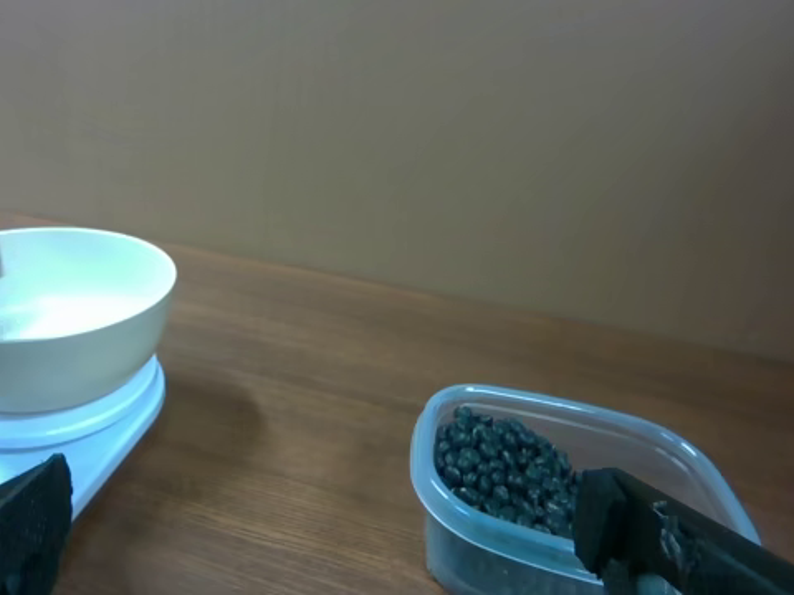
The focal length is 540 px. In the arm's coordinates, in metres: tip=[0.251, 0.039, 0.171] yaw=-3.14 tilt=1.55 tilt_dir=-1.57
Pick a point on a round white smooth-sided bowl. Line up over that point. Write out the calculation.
Round white smooth-sided bowl: pixel (37, 339)
Going straight down, the gripper lands: below the image
Gap right in the image ≈ -0.142 m
Gap up in the image ≈ 0.160 m
Image right, in the arm's axes = (cos(yaw), sin(yaw)) = (cos(-3.14), sin(-3.14)) = (-1.000, -0.002)
Image up, in the arm's axes = (-sin(yaw), cos(yaw)) = (0.002, -1.000)
Move = gap right × image right + gap up × image up = -0.142 × (-1.000, -0.002) + 0.160 × (0.002, -1.000) = (0.142, -0.160) m
Target = tip + move = (0.251, 0.039) + (0.142, -0.160) = (0.393, -0.121) m
Length of the move = √(0.142² + (-0.160)²) = 0.214 m
Already lined up (within 0.02 m)? 0.214 ≥ 0.02, so no
